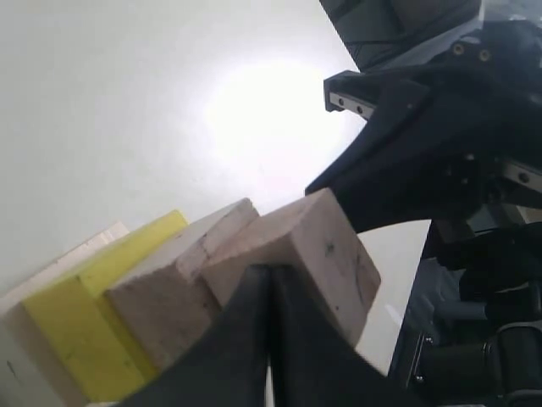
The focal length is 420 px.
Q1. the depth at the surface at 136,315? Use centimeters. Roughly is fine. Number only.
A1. 16

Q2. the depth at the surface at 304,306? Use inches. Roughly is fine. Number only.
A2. 4

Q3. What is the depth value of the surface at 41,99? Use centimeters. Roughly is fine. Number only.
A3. 33

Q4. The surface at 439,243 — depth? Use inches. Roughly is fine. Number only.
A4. 71

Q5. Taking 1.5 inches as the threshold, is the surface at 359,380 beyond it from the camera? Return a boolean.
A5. True

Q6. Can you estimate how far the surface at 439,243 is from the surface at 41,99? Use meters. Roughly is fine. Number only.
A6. 1.75

